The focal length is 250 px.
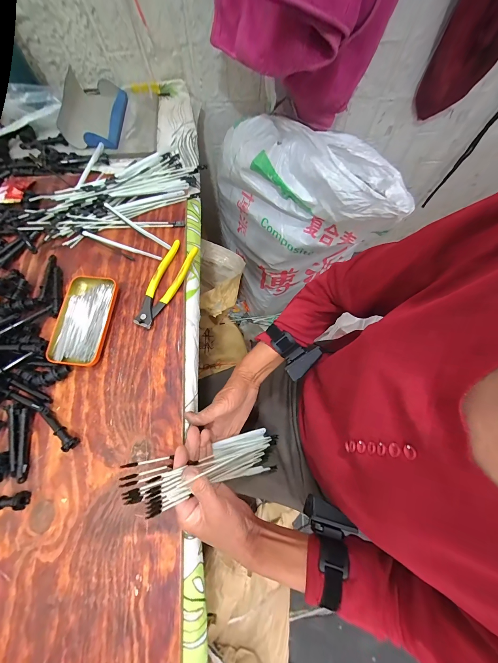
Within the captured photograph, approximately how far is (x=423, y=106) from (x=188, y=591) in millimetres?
1134

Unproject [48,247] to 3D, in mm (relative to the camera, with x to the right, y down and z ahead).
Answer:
(-358, -150, 451)

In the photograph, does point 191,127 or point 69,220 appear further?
point 191,127

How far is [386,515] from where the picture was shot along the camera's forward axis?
22.2 cm

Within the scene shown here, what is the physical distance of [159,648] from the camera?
29.0 centimetres

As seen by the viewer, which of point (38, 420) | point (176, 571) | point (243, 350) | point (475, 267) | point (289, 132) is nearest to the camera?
point (475, 267)

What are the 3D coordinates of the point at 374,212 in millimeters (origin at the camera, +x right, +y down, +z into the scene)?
(223, -211, 449)

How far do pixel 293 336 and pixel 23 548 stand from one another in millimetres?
454

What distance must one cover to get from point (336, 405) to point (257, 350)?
15.0 centimetres

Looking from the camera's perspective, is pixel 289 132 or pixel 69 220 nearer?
pixel 69 220

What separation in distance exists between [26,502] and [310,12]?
0.72 meters

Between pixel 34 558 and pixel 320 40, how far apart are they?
789 millimetres

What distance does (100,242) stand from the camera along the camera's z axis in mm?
446

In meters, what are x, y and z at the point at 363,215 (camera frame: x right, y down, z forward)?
(0.211, -0.214, 0.467)

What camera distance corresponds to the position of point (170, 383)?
0.39 meters

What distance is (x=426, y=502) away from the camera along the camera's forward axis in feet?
0.64

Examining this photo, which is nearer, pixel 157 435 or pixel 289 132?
pixel 157 435

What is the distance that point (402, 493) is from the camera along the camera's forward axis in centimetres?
21.4

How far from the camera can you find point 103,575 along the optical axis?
0.31m

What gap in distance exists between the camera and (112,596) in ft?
1.00

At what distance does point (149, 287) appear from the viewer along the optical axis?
16.61 inches

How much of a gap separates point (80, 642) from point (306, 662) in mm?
946

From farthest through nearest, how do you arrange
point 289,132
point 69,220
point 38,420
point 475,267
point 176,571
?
point 289,132
point 69,220
point 38,420
point 176,571
point 475,267
